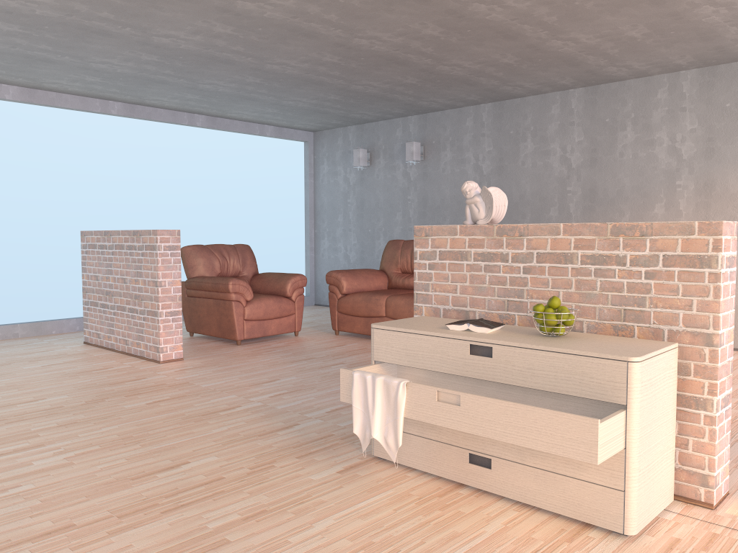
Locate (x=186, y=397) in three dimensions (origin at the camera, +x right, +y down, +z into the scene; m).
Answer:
(-1.14, 0.76, 4.00)

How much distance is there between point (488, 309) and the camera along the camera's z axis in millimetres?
2956

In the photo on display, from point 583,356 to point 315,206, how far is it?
7207mm

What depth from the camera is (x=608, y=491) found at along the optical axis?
214 cm

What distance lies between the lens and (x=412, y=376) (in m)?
2.88

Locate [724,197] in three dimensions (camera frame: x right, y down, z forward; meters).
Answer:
(3.08, -0.68, 5.54)

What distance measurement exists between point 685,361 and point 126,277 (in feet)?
14.4

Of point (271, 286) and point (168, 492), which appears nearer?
point (168, 492)

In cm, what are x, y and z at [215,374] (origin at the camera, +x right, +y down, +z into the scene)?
(-112, 71, 466)

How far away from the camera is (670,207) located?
19.2ft

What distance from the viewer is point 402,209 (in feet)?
26.3

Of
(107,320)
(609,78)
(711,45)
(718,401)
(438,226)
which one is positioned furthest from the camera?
(609,78)

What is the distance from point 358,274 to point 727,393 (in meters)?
4.40

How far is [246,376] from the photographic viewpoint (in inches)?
180

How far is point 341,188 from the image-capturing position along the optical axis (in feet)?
28.7

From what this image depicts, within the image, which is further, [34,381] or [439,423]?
[34,381]

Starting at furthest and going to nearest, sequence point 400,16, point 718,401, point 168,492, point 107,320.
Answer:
point 107,320
point 400,16
point 168,492
point 718,401

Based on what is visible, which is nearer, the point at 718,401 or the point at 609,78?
the point at 718,401

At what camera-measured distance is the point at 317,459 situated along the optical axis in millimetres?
2877

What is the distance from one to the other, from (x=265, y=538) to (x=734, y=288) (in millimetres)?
1937

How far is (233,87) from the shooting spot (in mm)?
6310

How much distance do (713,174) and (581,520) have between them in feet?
14.6

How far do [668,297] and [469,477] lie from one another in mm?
1030
